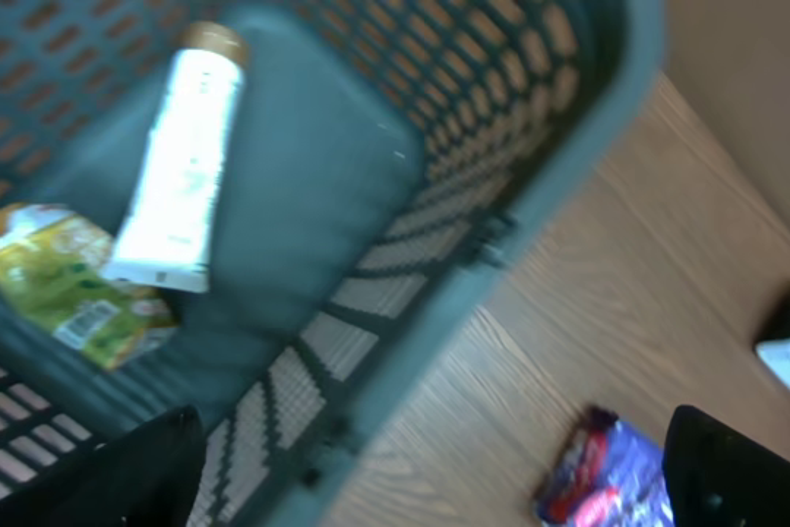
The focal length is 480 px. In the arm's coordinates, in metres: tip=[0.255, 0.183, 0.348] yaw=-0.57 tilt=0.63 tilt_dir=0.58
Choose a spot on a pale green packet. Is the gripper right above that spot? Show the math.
Pale green packet: at (38, 248)
Spot straight below the gripper: (347, 373)
Gap right in the picture ≈ -0.187 m
Gap up in the picture ≈ 0.068 m
Picture right, in the arm's axes = (cos(yaw), sin(yaw)) = (cos(-0.57), sin(-0.57)) = (0.842, -0.540)
Picture up, in the arm's axes = (-sin(yaw), cos(yaw)) = (0.540, 0.842)
Move = gap right × picture right + gap up × picture up = -0.187 × (0.842, -0.540) + 0.068 × (0.540, 0.842) = (-0.121, 0.158) m
Goal = tip + move = (0.255, 0.183) + (-0.121, 0.158) = (0.134, 0.341) m
Distance to move = √((-0.121)² + 0.158²) = 0.199 m
Lined up (within 0.02 m)? 0.199 ≥ 0.02, so no
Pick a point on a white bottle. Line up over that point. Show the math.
White bottle: at (158, 258)
Spot straight below the gripper: (347, 373)
Gap right in the picture ≈ -0.115 m
Gap up in the picture ≈ 0.065 m
Picture right, in the arm's axes = (cos(yaw), sin(yaw)) = (cos(-0.57), sin(-0.57)) = (0.842, -0.540)
Picture up, in the arm's axes = (-sin(yaw), cos(yaw)) = (0.540, 0.842)
Move = gap right × picture right + gap up × picture up = -0.115 × (0.842, -0.540) + 0.065 × (0.540, 0.842) = (-0.062, 0.117) m
Goal = tip + move = (0.255, 0.183) + (-0.062, 0.117) = (0.193, 0.300) m
Distance to move = √((-0.062)² + 0.117²) = 0.132 m
Lined up already (within 0.02 m)? 0.132 ≥ 0.02, so no
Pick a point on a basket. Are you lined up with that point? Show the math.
Basket: at (435, 111)
Spot straight below the gripper: (347, 373)
Gap right in the picture ≈ 0.088 m
Gap up in the picture ≈ 0.196 m
Picture right, in the arm's axes = (cos(yaw), sin(yaw)) = (cos(-0.57), sin(-0.57)) = (0.842, -0.540)
Picture up, in the arm's axes = (-sin(yaw), cos(yaw)) = (0.540, 0.842)
Move = gap right × picture right + gap up × picture up = 0.088 × (0.842, -0.540) + 0.196 × (0.540, 0.842) = (0.180, 0.118) m
Goal = tip + move = (0.255, 0.183) + (0.180, 0.118) = (0.435, 0.301) m
Distance to move = √(0.180² + 0.118²) = 0.215 m
Lined up (within 0.02 m)? 0.215 ≥ 0.02, so no
